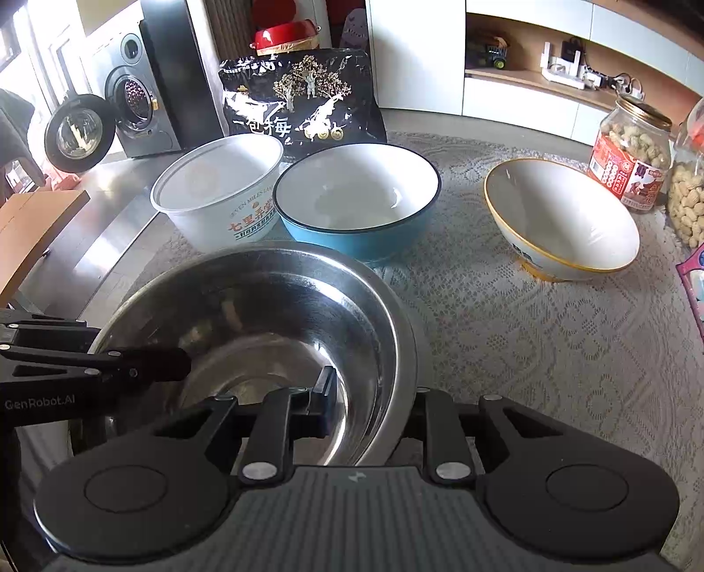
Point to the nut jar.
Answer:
(630, 163)

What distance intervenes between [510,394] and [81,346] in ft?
0.94

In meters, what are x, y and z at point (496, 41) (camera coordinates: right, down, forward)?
(0.682, -1.251, 1.133)

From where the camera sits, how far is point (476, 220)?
0.33 m

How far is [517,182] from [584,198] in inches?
3.02

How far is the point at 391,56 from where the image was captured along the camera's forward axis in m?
1.26

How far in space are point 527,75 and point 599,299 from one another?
62.98 inches

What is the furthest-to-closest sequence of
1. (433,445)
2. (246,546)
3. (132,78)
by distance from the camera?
(132,78) → (433,445) → (246,546)

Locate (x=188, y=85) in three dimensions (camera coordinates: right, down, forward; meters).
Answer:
(-0.814, -1.018, 1.182)

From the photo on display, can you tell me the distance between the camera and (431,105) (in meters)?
1.42

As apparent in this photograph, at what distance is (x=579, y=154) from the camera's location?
1.18m

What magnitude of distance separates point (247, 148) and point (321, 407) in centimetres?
34.2

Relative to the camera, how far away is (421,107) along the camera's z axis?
1.44m

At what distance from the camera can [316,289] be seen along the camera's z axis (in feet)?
0.54

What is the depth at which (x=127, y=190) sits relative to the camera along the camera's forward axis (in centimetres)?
144.5

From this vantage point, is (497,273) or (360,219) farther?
(360,219)

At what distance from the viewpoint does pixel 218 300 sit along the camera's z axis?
177 mm

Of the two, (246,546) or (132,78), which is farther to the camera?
(132,78)
